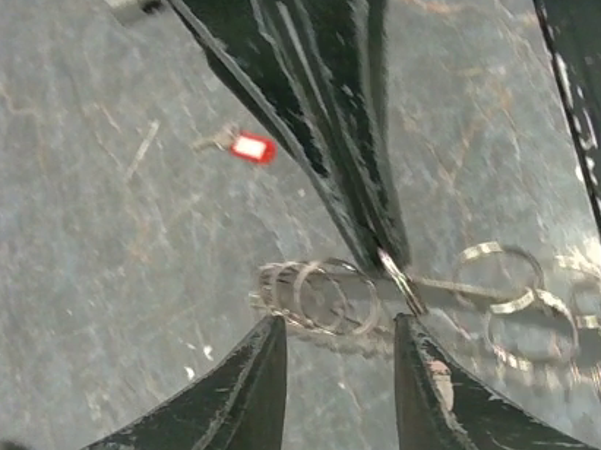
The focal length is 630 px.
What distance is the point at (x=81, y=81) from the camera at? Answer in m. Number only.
0.71

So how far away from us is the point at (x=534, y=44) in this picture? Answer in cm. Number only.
50

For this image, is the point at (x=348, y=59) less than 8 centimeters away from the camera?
No.

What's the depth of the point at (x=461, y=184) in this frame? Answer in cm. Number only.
49

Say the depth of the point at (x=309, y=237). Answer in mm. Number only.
538

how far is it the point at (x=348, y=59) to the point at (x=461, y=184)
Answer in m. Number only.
0.39

